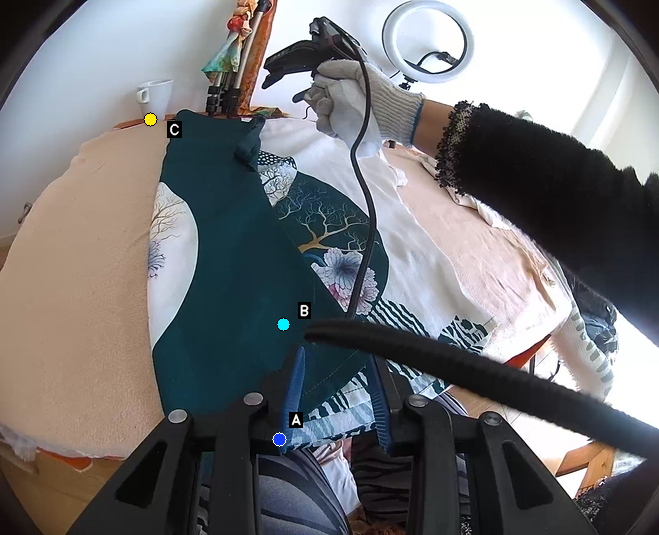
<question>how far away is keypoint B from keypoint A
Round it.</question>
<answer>5 in</answer>
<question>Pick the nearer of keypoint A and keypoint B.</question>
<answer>keypoint A</answer>
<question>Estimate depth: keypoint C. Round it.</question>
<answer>14 in</answer>
